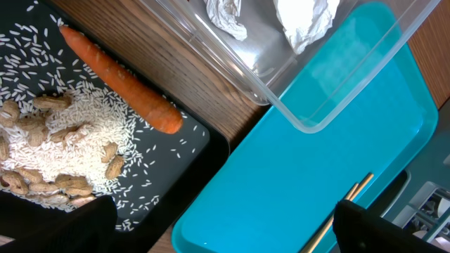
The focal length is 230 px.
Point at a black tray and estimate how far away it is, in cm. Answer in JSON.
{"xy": [24, 216], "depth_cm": 22.5}
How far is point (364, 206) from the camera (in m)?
0.41
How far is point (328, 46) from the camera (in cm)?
28.0
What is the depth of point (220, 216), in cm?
32.0
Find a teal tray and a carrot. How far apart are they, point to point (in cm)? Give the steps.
Teal tray: at (260, 210), depth ≈ 34.1 cm
Carrot: at (145, 101), depth ≈ 21.1 cm
Gap in the image plane ≈ 19.4 cm
Depth gap = 34.1 - 21.1 = 13.0 cm
Total distance = √(gap in the image plane² + depth gap²) = √(19.4² + 13.0²) = 23.4 cm
